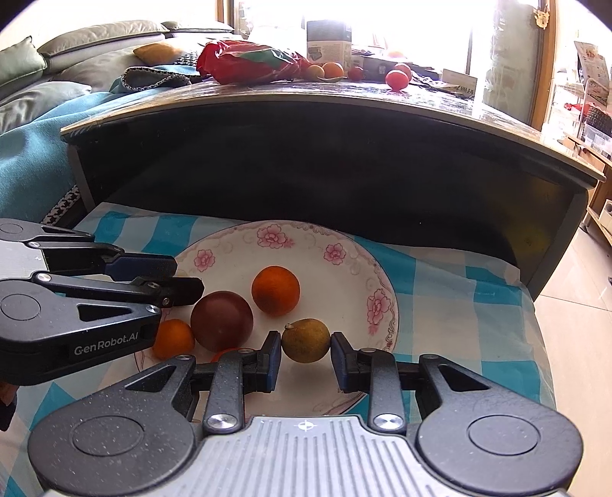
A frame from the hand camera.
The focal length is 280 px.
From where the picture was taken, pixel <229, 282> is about 22.3 cm away.
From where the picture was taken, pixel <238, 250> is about 23.6 cm away.
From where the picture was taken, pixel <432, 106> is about 17.5 cm away.
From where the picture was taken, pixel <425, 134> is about 17.6 cm away.
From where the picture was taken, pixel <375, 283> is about 19.0 cm away.
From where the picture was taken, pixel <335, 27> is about 36.1 cm away.
